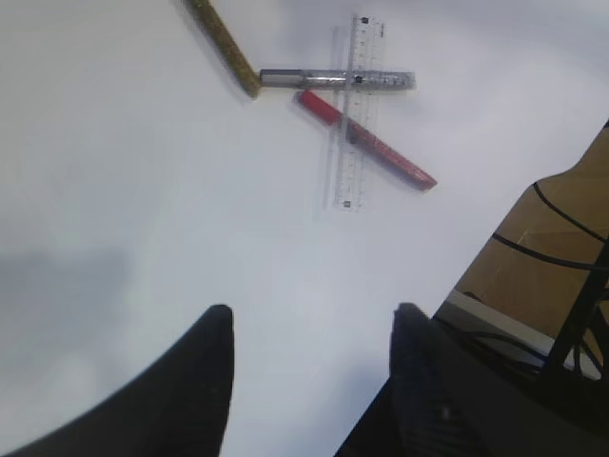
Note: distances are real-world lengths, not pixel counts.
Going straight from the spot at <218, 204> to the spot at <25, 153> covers 13cm.
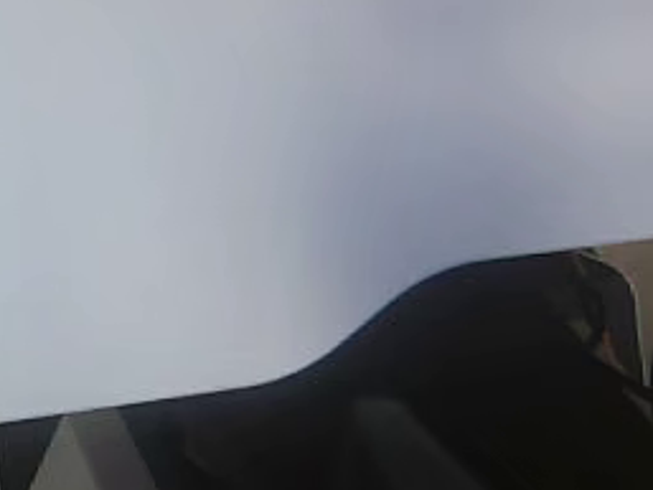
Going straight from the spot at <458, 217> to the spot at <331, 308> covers 4cm.
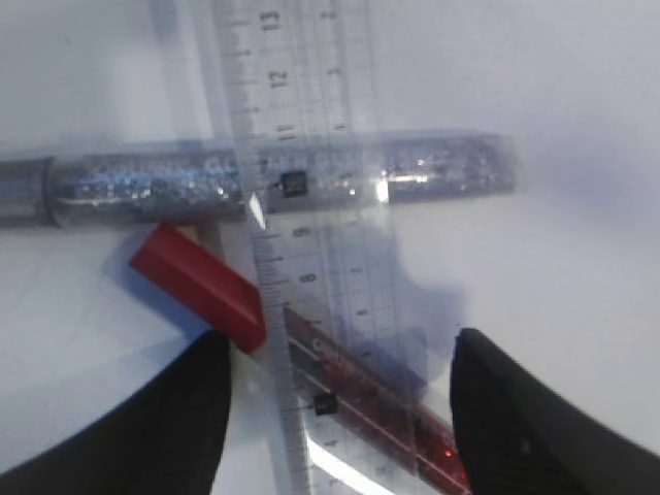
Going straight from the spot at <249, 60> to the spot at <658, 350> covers 13cm.
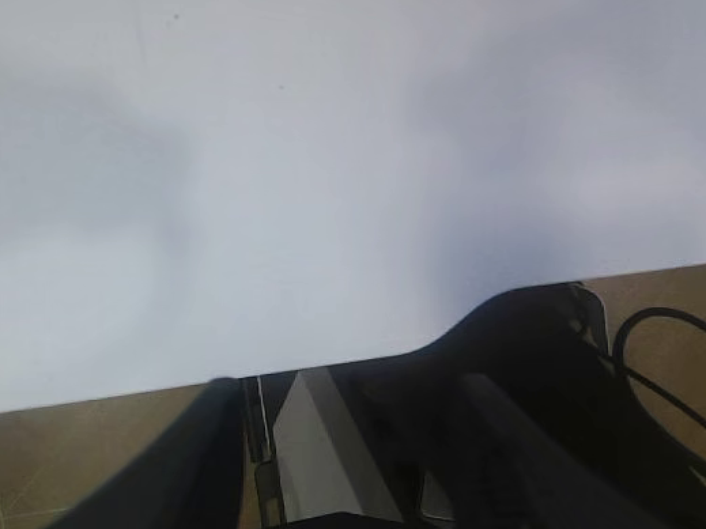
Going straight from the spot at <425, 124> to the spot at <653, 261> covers 14cm.
